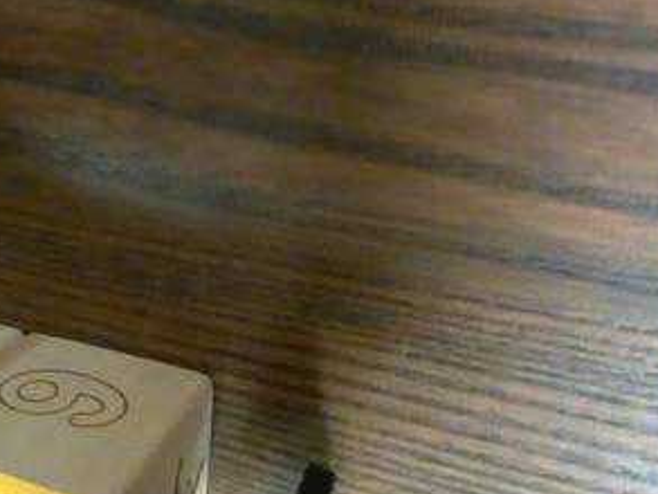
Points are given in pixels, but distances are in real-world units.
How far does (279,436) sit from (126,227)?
0.119 feet

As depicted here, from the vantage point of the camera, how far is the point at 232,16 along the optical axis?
0.279 feet

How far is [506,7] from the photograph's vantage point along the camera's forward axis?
0.080 metres

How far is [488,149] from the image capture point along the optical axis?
0.084m

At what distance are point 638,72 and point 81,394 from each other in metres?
0.073

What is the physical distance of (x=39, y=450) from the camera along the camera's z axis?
7.8 cm

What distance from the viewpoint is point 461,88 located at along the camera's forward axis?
8.3cm

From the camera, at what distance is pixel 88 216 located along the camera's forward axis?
0.319ft

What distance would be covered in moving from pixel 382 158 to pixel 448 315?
0.021 meters

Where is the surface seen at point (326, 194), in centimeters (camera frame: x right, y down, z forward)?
(-0.1, -0.6, 9.0)

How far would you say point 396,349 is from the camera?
0.309ft

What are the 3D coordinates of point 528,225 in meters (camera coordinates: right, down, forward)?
(0.022, -0.002, 0.086)

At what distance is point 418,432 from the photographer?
0.319ft

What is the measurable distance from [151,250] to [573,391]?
5.6 centimetres

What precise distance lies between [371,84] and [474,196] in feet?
0.056

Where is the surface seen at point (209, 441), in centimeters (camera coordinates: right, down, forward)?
(-1.8, 2.8, 10.4)

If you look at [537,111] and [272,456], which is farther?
[272,456]

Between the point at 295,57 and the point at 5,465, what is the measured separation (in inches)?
2.23

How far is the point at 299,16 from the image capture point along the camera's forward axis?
8.4 cm

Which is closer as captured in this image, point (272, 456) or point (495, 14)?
point (495, 14)
